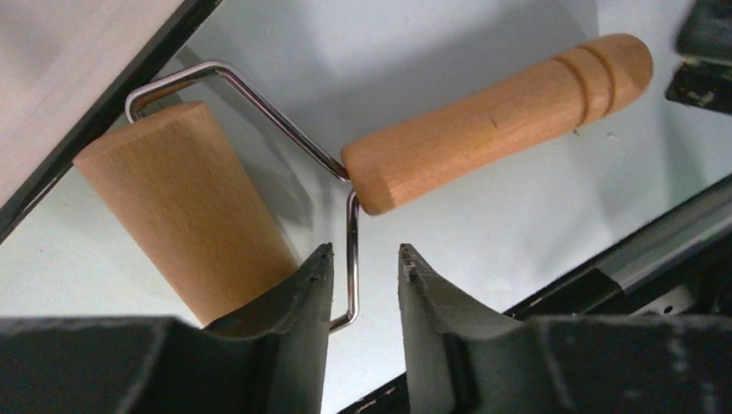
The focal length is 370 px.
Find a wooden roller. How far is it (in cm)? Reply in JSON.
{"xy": [405, 159], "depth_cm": 12.6}
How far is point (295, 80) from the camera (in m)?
0.132
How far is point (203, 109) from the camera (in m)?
0.107
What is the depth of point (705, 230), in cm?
20.4
